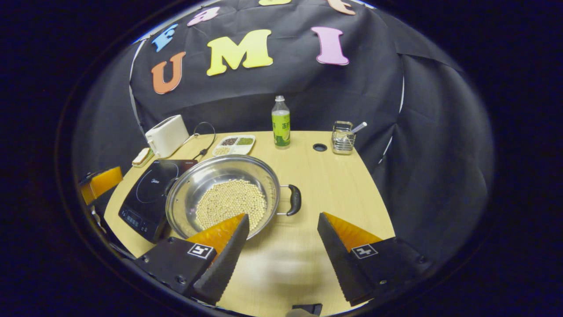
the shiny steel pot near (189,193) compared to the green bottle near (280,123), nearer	The shiny steel pot
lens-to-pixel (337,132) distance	0.439m
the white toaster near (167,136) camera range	0.484m
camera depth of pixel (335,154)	0.491m
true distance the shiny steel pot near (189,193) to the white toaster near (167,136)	0.413m
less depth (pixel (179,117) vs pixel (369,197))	Pixel (369,197)
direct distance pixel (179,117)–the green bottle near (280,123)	0.558m
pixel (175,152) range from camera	0.550m
